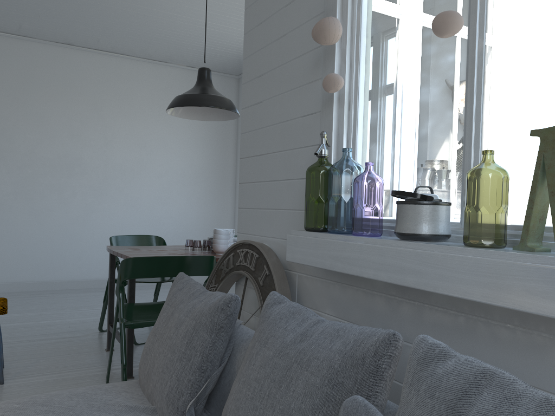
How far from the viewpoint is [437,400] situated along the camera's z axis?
918mm

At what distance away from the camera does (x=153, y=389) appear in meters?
1.83

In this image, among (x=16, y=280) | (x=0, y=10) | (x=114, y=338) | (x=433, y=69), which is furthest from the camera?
(x=16, y=280)

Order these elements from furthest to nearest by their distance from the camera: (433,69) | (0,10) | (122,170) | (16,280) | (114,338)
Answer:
(122,170), (16,280), (0,10), (114,338), (433,69)

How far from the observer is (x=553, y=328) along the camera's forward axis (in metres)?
1.22

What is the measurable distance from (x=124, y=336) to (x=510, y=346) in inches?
92.2

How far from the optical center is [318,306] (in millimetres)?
2129

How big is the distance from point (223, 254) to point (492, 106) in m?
1.82

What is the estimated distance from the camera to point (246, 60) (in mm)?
2828

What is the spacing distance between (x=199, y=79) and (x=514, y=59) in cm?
320

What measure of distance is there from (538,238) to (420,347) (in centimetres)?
46

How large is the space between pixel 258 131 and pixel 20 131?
561 centimetres

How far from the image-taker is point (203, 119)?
15.0ft

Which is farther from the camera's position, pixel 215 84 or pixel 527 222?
pixel 215 84

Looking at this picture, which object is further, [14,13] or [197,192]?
[197,192]

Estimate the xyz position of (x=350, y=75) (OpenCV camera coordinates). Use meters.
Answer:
(0.31, -0.60, 2.03)

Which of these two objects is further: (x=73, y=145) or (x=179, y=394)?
(x=73, y=145)

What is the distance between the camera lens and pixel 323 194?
14.9 ft

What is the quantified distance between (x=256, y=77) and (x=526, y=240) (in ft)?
6.18

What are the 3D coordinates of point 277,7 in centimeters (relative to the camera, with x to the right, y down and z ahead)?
(0, -110, 252)

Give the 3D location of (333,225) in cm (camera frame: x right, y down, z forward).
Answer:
(92, 15, 790)

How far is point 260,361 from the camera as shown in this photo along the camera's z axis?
1.44m

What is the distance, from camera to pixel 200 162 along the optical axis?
325 inches
